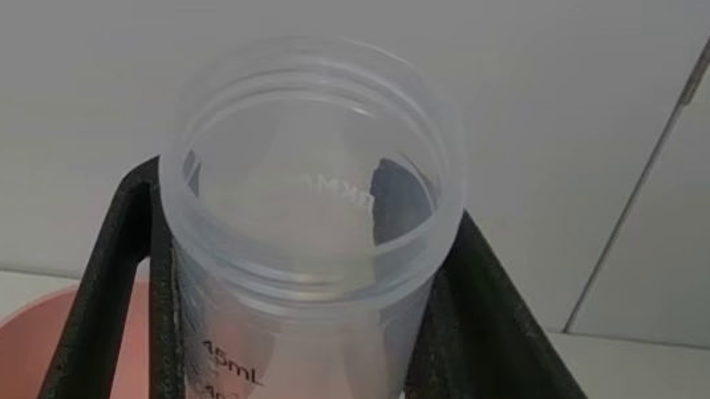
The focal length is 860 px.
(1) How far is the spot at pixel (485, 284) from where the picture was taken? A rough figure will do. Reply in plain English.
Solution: The z-distance from the camera to the spot at pixel (485, 284) is 0.10 m.
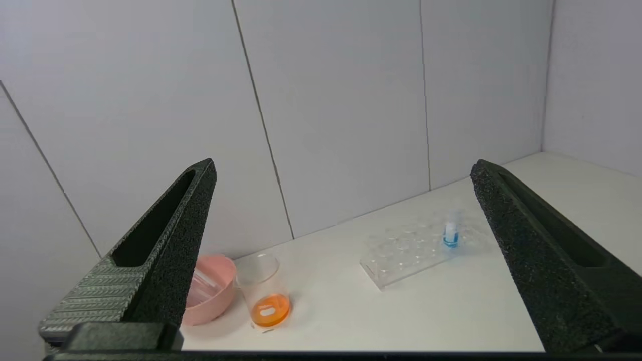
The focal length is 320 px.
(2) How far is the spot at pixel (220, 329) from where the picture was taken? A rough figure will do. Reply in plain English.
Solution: The z-distance from the camera to the spot at pixel (220, 329) is 0.58 m.
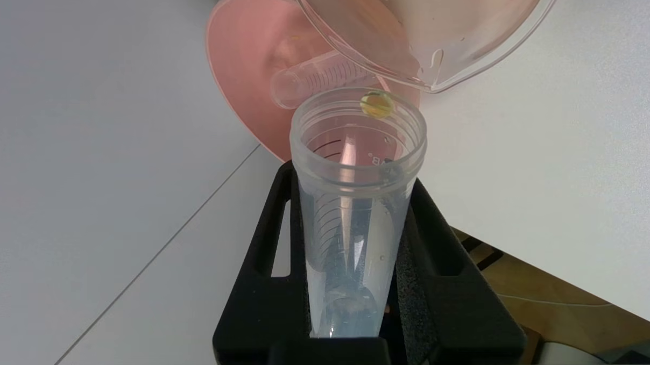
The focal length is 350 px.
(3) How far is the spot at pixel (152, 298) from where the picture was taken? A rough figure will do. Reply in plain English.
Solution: The z-distance from the camera to the spot at pixel (152, 298) is 0.40 m.
